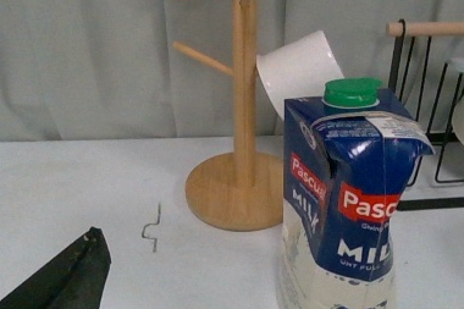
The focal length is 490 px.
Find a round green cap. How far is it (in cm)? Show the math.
Position in the image: (342, 92)
Opposite edges: (325, 92), (376, 92)
Apparent span = 376 - 325 = 51 px
Real span ≈ 2.8 cm
Distance = focal length × real span / apparent span = 490 × 2.8 / 51 = 26.9 cm
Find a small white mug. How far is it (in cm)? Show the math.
Position in the image: (298, 70)
Opposite edges: (265, 89), (334, 56)
Apparent span = √((334 - 265)² + (89 - 56)²) = 76 px
Real span ≈ 6.6 cm
Distance = focal length × real span / apparent span = 490 × 6.6 / 76 = 42.6 cm
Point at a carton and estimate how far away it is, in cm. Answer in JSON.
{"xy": [351, 159], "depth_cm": 23.8}
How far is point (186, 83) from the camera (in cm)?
55.0
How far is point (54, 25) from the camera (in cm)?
50.2
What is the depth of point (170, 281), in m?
0.42
